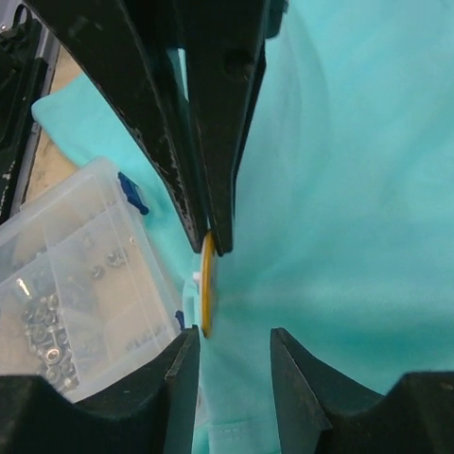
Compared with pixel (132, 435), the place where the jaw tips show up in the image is higher.
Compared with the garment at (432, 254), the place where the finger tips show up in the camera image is lower.
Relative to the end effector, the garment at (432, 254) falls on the right.
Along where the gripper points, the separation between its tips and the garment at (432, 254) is 74 mm.
